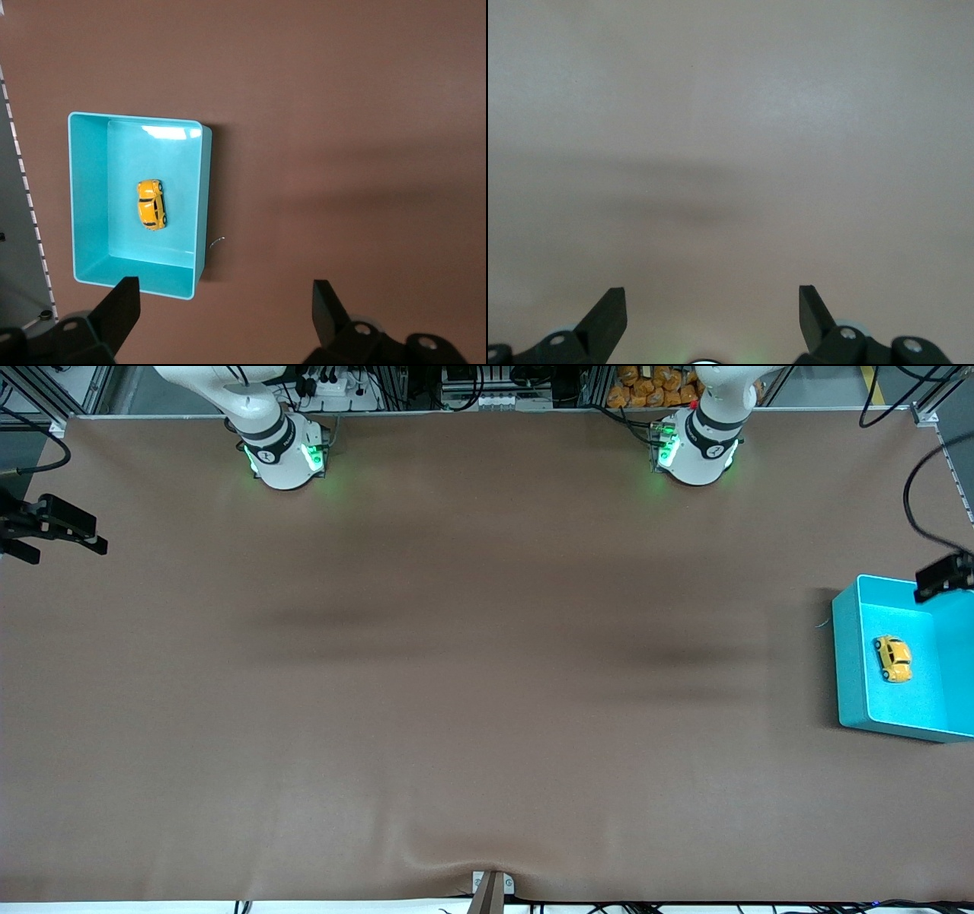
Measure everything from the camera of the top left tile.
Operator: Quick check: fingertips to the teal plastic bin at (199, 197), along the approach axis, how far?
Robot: 0.359 m
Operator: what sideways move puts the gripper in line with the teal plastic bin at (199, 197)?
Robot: left by 0.072 m
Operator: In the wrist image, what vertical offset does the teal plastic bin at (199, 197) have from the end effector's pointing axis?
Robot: up by 0.009 m
